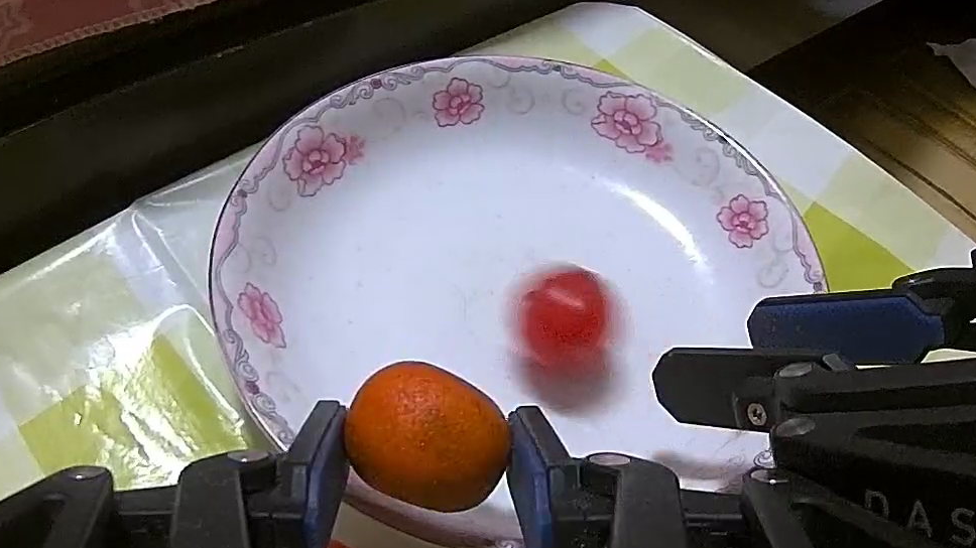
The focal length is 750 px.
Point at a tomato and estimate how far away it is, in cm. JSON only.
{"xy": [565, 313], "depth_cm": 20.3}
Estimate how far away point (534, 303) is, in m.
0.20
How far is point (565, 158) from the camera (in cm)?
27.3
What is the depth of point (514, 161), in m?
0.27
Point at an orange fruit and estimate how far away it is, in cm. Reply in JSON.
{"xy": [424, 436], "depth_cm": 13.2}
